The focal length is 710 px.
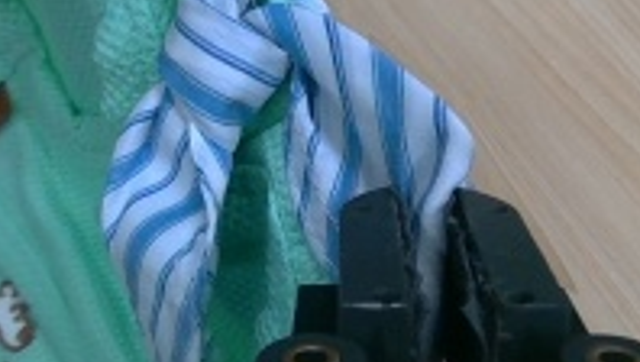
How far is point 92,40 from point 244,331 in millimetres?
62

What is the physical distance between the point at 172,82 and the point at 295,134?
19mm

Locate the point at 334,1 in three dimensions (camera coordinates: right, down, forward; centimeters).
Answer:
(0.7, -7.5, 29.6)

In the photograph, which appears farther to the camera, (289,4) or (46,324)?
(46,324)

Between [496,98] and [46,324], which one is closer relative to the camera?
[46,324]

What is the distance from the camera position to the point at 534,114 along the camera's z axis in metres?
0.296

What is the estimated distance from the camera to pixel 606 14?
1.079ft

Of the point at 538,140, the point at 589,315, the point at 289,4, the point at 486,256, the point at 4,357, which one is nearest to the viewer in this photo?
the point at 486,256

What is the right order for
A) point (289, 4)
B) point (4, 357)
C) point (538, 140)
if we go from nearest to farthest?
point (289, 4) → point (4, 357) → point (538, 140)

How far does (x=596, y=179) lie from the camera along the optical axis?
0.289m

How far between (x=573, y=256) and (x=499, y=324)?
219 millimetres

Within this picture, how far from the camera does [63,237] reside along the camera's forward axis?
0.719 feet

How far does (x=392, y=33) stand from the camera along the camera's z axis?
29.6cm

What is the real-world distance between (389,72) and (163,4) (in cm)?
5.1

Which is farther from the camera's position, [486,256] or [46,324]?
[46,324]

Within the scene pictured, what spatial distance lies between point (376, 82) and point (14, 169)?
0.558 feet

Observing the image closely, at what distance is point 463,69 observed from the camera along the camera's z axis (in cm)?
29.7

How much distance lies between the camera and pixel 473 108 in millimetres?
290

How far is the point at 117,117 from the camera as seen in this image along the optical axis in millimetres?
136

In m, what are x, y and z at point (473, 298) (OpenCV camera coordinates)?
(0.017, 0.013, 0.078)

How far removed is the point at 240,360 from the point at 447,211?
47mm

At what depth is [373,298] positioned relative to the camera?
0.072 meters

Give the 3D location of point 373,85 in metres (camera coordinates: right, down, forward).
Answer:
(0.007, -0.012, 0.089)
